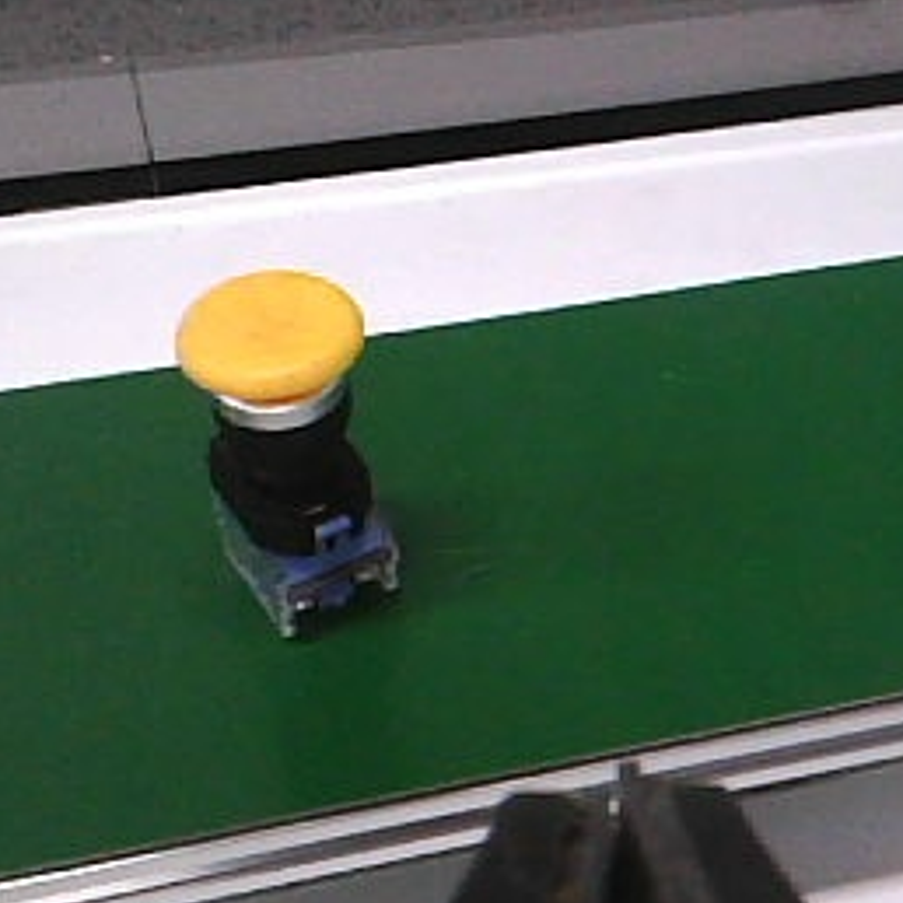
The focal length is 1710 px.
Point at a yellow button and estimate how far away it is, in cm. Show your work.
Pixel: (271, 337)
Opposite edges: (180, 336), (362, 336)
Size in pixels = 362 - 180 = 182 px
Physical size ~ 3.5 cm
Distance from the camera = focal length * physical size / size in pixels = 1710 * 3.5 / 182 = 32.9 cm
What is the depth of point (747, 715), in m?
0.371
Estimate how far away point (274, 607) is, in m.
0.380
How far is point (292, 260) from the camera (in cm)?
59.5
